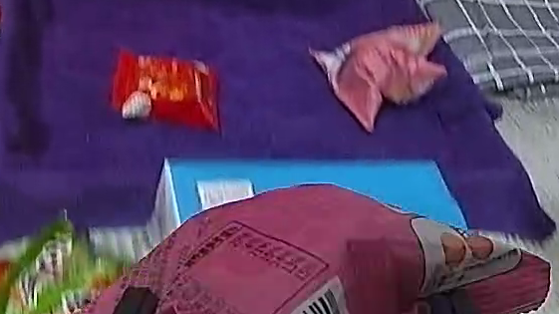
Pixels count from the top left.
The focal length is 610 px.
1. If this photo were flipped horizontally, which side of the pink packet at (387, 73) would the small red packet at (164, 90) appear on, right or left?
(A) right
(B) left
(A) right
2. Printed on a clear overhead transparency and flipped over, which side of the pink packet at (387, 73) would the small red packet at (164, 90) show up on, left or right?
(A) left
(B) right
(B) right
